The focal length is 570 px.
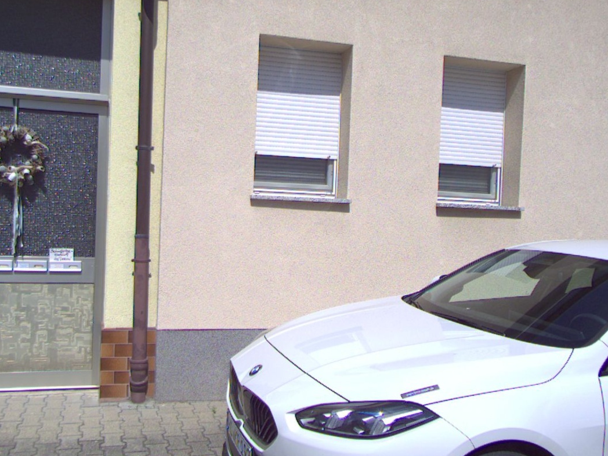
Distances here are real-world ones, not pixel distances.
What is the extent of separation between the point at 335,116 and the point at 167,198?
167 centimetres

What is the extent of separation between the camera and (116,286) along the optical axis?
14.4 ft

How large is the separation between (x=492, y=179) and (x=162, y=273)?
332 cm

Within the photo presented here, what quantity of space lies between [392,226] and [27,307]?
10.3ft

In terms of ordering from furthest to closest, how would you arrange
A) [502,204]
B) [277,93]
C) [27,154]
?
1. [502,204]
2. [277,93]
3. [27,154]

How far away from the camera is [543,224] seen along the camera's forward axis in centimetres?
569

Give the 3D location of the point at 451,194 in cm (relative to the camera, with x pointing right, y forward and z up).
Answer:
(137, 563, 31)

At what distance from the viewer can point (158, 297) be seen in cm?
443

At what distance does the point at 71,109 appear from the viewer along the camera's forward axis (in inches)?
176

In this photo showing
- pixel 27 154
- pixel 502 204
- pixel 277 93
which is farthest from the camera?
pixel 502 204

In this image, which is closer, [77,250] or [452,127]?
[77,250]

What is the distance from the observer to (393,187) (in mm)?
5154

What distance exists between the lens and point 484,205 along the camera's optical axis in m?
5.43

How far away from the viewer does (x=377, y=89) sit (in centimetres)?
504

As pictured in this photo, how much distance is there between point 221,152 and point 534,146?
2.99 meters

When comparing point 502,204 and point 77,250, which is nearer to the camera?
point 77,250

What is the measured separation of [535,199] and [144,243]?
12.0 ft

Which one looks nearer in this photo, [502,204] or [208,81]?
[208,81]

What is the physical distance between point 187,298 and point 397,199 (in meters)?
2.01

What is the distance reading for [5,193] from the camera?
4.32 m

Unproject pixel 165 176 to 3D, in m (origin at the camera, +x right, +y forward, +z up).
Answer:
(-1.10, 4.42, 0.39)

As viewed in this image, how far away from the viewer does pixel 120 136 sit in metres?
4.38

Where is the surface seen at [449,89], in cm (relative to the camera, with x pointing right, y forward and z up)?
(136, 565, 126)
